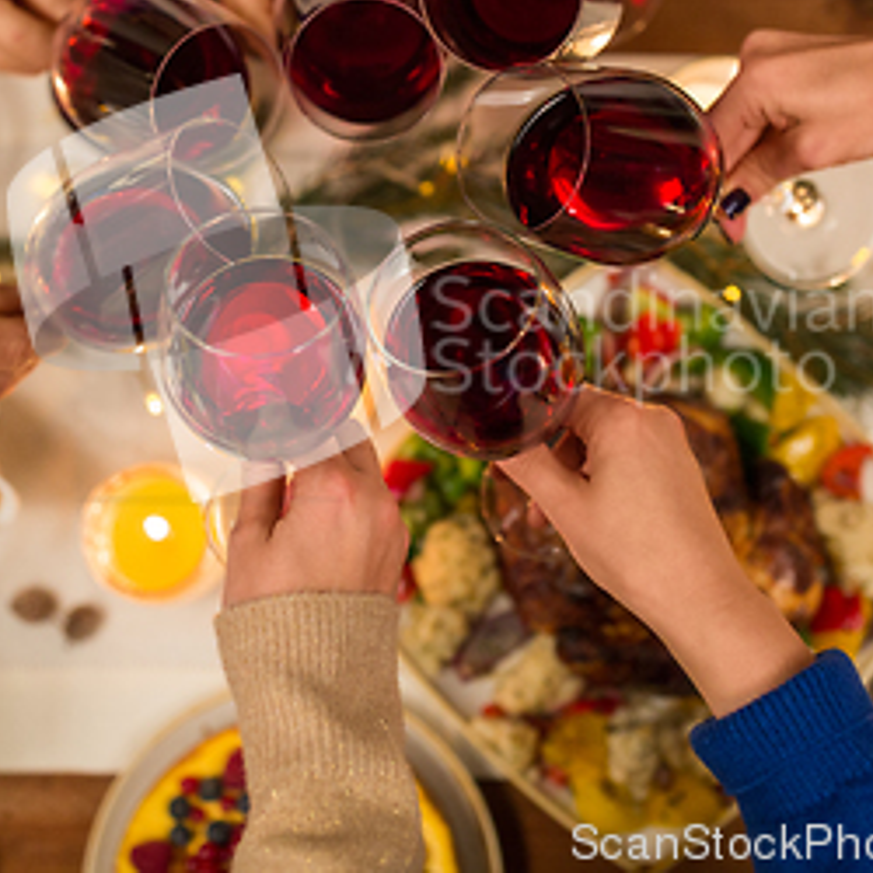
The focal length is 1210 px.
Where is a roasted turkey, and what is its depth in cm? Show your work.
Position in the image: (749, 532)
Endpoints: (556, 640), (801, 490)
Size in the image = sqrt((801 - 556)**2 + (640 - 490)**2) = 287 px
True size ~ 19.8 cm
Depth = focal length * true size / size in the image = 1210 * 19.8 / 287 = 83.5 cm
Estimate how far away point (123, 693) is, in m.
0.89
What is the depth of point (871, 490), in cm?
85.9
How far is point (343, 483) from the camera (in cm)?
68.2
